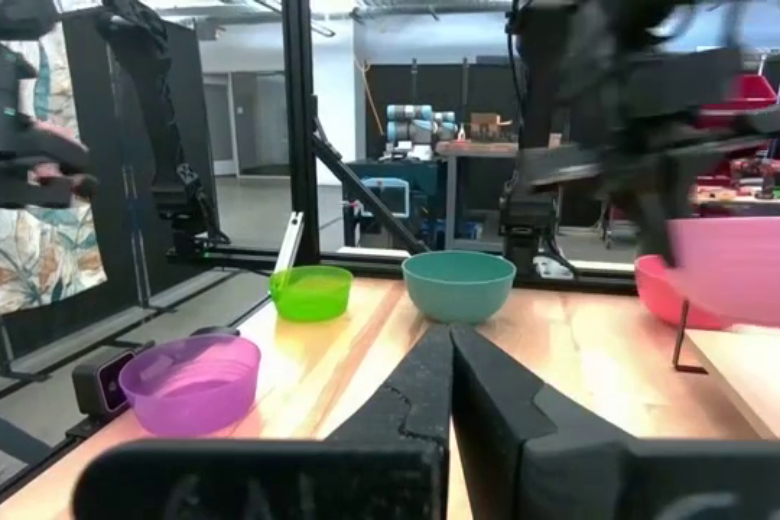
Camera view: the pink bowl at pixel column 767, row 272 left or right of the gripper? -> Right
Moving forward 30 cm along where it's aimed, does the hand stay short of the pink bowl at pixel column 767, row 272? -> Nope
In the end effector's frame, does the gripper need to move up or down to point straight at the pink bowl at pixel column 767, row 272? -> Down
